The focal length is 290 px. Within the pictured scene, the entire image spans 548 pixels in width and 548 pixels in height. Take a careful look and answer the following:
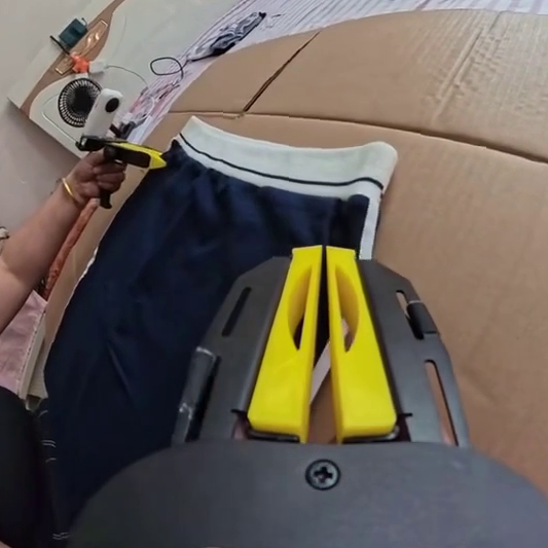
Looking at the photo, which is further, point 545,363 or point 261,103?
point 261,103

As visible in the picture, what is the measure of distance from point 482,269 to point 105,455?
0.55m

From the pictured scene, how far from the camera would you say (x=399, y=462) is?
0.148 ft

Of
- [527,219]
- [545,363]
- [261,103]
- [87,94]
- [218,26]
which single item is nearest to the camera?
[545,363]

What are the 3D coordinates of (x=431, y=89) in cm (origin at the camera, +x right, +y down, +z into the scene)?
(17.3, -21.0, 25.3)

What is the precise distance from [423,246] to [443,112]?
0.521 feet

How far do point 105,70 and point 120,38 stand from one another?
0.21 metres

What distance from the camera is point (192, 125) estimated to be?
595mm

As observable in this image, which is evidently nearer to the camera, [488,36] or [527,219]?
[527,219]

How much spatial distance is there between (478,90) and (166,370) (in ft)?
1.57

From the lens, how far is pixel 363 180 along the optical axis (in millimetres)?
229

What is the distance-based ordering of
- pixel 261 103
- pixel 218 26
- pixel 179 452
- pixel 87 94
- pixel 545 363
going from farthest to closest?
1. pixel 218 26
2. pixel 87 94
3. pixel 261 103
4. pixel 545 363
5. pixel 179 452

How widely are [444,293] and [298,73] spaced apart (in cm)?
48.0

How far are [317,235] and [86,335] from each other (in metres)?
0.56

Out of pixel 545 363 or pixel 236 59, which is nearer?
pixel 545 363

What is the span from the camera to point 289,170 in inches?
12.48

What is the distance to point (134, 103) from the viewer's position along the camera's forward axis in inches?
53.24

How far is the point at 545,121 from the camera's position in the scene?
159 millimetres

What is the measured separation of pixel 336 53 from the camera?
1.342ft

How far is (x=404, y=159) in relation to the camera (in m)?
0.25

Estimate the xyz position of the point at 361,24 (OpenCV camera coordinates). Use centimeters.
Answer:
(14.8, -48.0, 40.7)

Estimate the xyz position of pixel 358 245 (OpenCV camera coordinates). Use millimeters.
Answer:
(64, -22, 214)

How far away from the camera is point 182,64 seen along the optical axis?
1260mm
